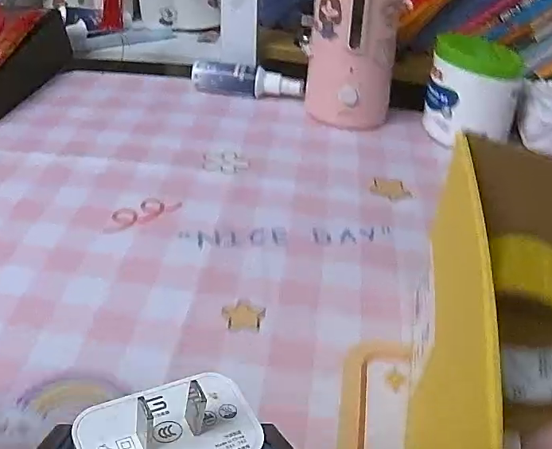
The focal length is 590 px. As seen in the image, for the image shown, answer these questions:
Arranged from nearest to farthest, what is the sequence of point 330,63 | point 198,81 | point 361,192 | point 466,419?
point 466,419 < point 361,192 < point 330,63 < point 198,81

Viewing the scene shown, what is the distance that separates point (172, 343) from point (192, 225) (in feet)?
0.38

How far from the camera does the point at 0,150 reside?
49.9 cm

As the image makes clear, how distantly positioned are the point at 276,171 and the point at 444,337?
0.884 ft

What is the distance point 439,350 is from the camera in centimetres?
25.7

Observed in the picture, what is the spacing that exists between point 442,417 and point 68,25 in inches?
28.15

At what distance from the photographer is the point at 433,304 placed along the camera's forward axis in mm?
297

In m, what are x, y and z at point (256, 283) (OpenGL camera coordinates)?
(-0.012, -0.037, -0.377)

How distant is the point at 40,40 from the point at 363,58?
359 millimetres

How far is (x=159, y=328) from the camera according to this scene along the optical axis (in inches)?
13.17

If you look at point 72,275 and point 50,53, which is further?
point 50,53

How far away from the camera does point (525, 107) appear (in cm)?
57.4

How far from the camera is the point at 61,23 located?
677 millimetres

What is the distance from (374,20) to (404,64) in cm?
14.7

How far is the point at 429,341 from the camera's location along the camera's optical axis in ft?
0.94

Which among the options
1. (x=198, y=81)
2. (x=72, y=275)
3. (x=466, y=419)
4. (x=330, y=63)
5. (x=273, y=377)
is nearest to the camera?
(x=466, y=419)

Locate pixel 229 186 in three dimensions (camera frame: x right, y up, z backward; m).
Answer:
(-0.036, 0.030, -0.469)

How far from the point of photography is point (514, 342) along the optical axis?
33.6 cm

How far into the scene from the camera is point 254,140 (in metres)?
0.54

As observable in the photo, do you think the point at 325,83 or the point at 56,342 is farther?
the point at 325,83

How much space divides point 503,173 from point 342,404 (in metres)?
0.16

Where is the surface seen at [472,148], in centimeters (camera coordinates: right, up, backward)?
(11.1, 4.4, -32.0)

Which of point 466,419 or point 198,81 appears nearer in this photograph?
point 466,419
